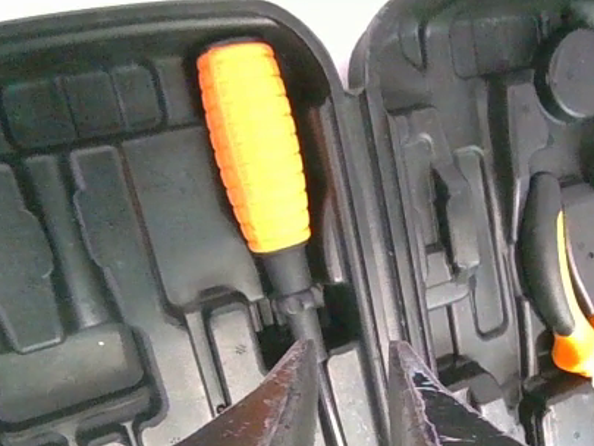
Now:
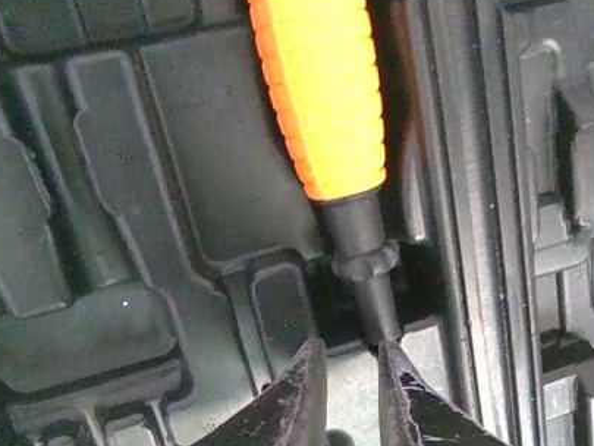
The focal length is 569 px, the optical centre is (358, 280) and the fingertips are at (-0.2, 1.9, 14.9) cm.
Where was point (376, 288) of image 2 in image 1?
[307, 319]
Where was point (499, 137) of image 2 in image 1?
[392, 202]
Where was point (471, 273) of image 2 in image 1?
[378, 305]
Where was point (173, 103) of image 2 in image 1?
[147, 183]
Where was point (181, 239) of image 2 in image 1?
[153, 287]
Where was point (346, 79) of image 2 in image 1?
[278, 164]
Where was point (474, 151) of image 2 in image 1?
[375, 213]
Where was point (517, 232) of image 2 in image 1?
[410, 272]
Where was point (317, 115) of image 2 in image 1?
[258, 189]
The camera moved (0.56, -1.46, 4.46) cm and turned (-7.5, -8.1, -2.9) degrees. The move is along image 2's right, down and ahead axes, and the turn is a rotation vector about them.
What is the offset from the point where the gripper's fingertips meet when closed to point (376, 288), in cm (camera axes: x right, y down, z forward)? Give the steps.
In image 1: (307, 319)
Lens distortion: small
Corrected for the turn = (307, 319) rotated by (7.5, 8.1, 2.9) degrees = (388, 244)
Parallax in y = 244 - 288 = -44 px
Pixels from centre = 244 - 280 = -36 px
Depth = (focal length * move down - pixels from centre * move ahead) / parallax = (569 * (-1.46) - (-36) * 4.46) / (-44) = (-830.74 - (-160.56)) / (-44) = -670.18 / (-44) = 15.2 cm
Right of the camera = (x - centre x) * depth / focal length = (376 - 358) * 15.2 / 569 = 0.5 cm
Down from the camera = (y - centre y) * depth / focal length = (288 - 280) * 15.2 / 569 = 0.2 cm
From the fingertips = (right, down, depth) - fingertips = (0.5, 0.2, 15.2) - (-0.2, 1.9, 14.9) = (0.7, -1.7, 0.3) cm
If I closed now, would that point be between the fingertips? maybe
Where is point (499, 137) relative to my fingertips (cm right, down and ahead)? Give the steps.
In image 1: (392, 202)
Lens distortion: small
Corrected for the turn = (392, 202) rotated by (7.5, 8.1, 2.9) degrees = (482, 126)
Parallax in x = 482 - 499 = -17 px
Pixels from centre = 482 - 358 = 124 px
Depth = (focal length * move right - pixels from centre * move ahead) / parallax = (569 * 0.56 - 124 * 4.46) / (-17) = (318.64 - 553.04) / (-17) = -234.4 / (-17) = 13.8 cm
Right of the camera = (x - centre x) * depth / focal length = (499 - 358) * 13.8 / 569 = 3.4 cm
Down from the camera = (y - centre y) * depth / focal length = (137 - 280) * 13.8 / 569 = -3.5 cm
From the fingertips = (right, down, depth) - fingertips = (3.4, -3.5, 13.8) - (-0.2, 1.9, 14.9) = (3.6, -5.4, -1.1) cm
If I closed now, would that point be between the fingertips? no
